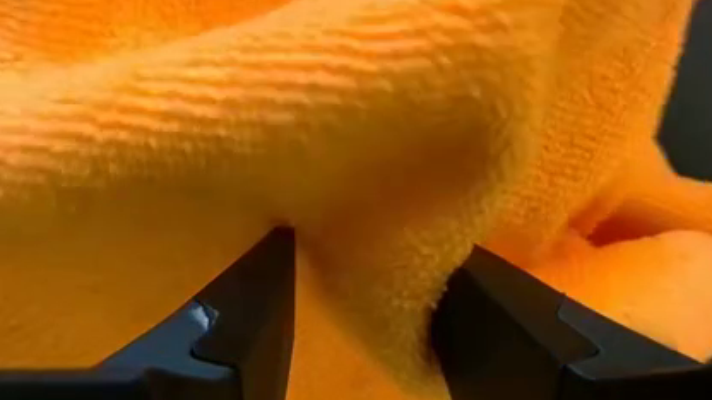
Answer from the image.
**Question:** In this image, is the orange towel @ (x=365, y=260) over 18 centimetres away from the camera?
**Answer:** No

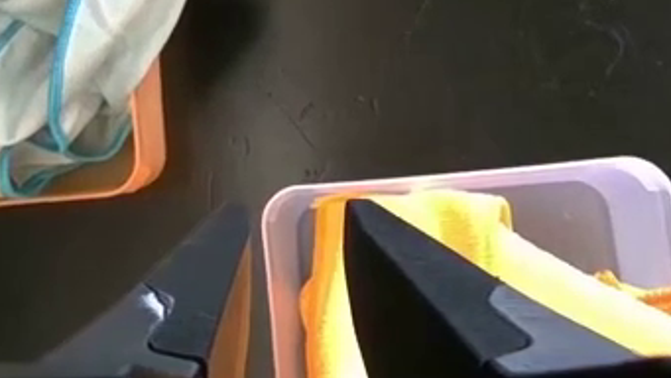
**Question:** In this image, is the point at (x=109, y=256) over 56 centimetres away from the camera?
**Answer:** No

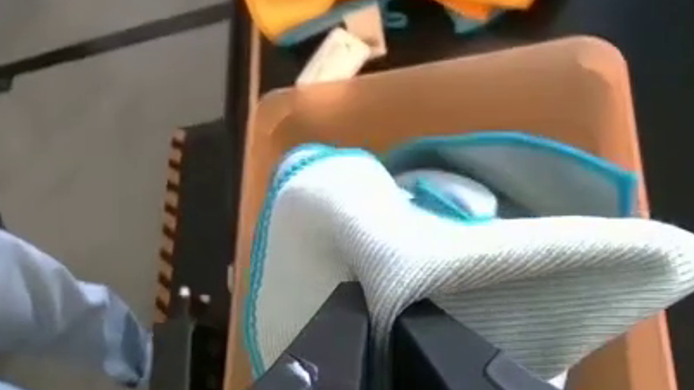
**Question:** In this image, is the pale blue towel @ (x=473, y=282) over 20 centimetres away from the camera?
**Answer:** No

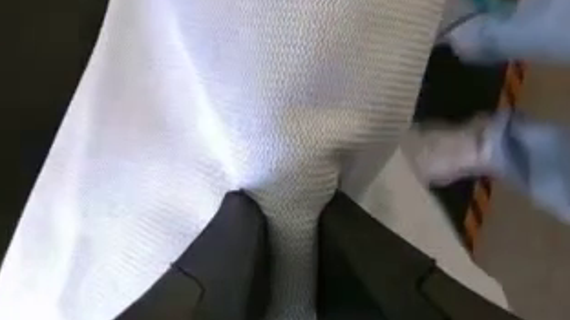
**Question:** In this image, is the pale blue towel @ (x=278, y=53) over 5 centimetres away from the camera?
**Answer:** Yes

